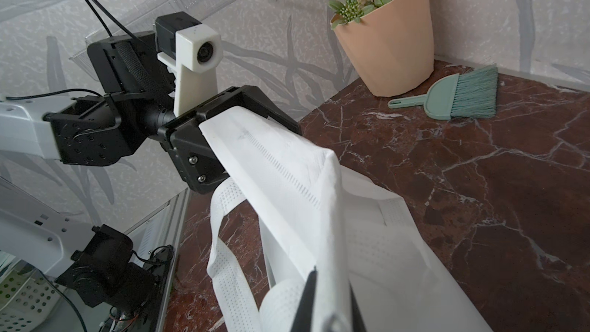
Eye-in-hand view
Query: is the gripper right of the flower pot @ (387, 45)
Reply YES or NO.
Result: NO.
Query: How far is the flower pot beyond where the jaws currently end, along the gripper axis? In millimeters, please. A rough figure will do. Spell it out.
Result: Four hundred thirty-two millimetres.
